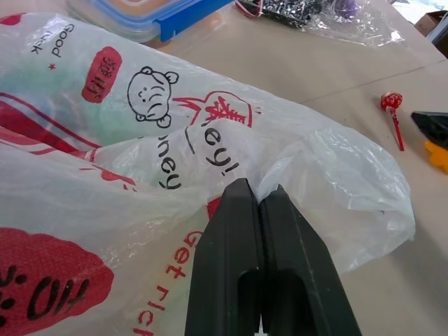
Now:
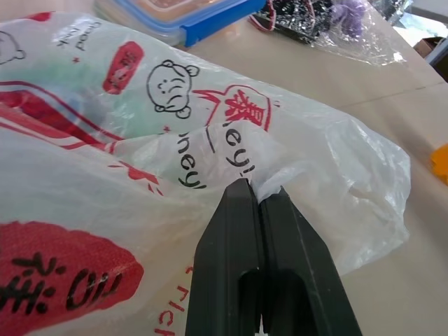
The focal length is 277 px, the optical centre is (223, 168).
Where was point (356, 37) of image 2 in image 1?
[350, 18]
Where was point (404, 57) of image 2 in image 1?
[402, 35]
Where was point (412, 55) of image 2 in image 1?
[412, 33]
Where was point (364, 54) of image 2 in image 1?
[359, 35]
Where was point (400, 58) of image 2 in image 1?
[398, 37]
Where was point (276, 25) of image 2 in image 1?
[264, 10]
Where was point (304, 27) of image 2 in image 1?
[293, 11]
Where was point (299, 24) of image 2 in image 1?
[288, 7]
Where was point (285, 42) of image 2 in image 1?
[274, 28]
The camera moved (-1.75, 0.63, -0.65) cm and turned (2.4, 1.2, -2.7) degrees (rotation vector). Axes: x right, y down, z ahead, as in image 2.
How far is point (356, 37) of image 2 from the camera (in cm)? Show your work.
In image 1: (350, 18)
Lens distortion: small
Corrected for the turn = (350, 18) rotated by (-2.4, -1.2, 2.7) degrees = (347, 40)
Disparity in x = 347 − 356 = -9 px, too small to triangulate
Depth ≈ 44.3 cm
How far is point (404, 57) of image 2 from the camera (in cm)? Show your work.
In image 1: (402, 35)
Lens distortion: small
Corrected for the turn = (402, 35) rotated by (-2.4, -1.2, 2.7) degrees = (396, 59)
Disparity in x = 396 − 404 = -8 px, too small to triangulate
Depth ≈ 49.5 cm
